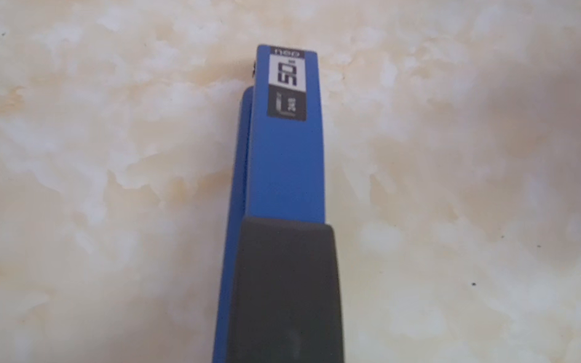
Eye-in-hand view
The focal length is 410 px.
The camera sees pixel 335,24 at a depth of 22.3 cm.
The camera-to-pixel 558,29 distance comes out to 24.4 cm.
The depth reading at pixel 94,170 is 16.9 cm.
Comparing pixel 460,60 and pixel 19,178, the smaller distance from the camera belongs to pixel 19,178.
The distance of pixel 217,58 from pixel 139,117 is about 4.6 cm.
